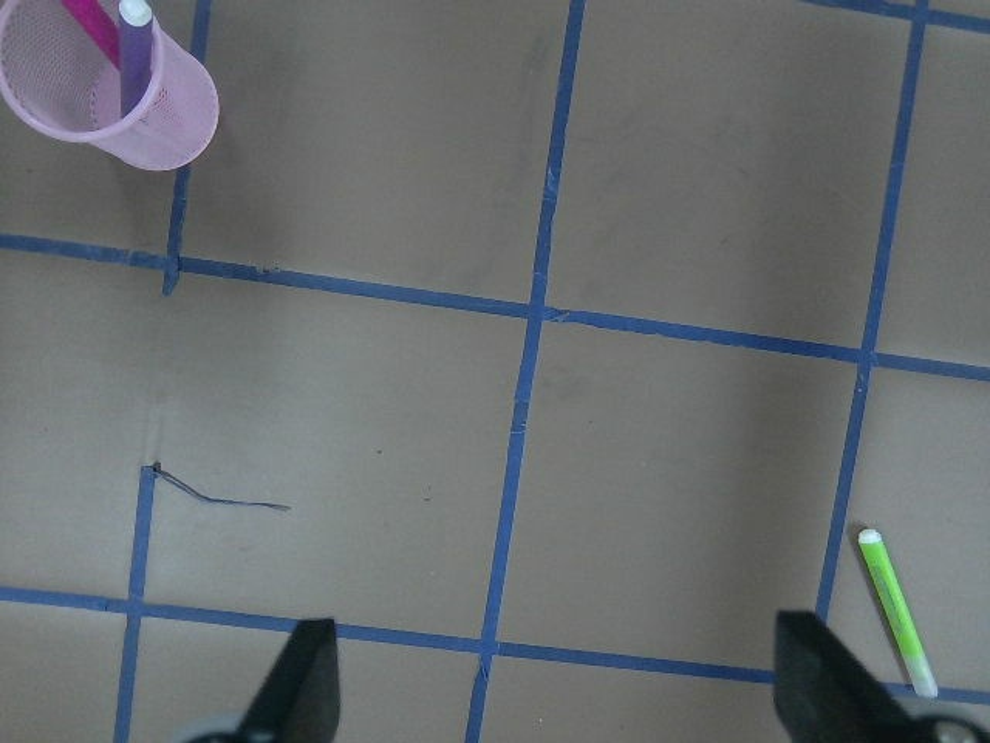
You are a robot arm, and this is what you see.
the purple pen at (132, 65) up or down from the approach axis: up
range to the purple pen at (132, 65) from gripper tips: 37.5 cm
